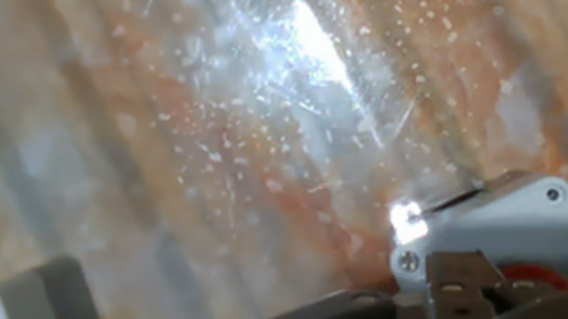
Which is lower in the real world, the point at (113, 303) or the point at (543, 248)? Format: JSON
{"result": "point at (113, 303)"}
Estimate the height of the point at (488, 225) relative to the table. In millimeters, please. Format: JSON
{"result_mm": 69}
